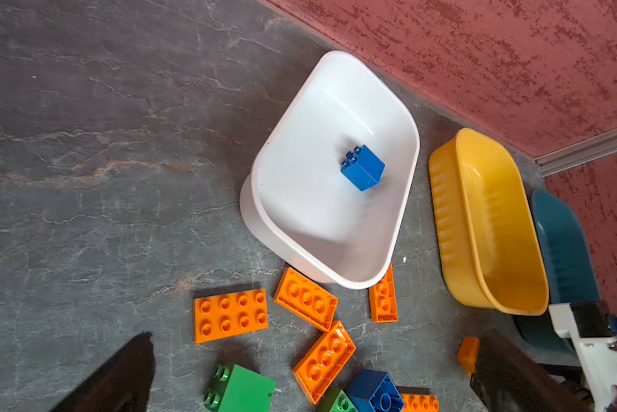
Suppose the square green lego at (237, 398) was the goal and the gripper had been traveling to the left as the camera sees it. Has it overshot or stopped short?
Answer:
Stopped short
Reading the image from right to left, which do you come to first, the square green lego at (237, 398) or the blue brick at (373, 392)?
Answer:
The blue brick
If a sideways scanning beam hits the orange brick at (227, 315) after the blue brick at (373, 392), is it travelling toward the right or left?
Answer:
Left
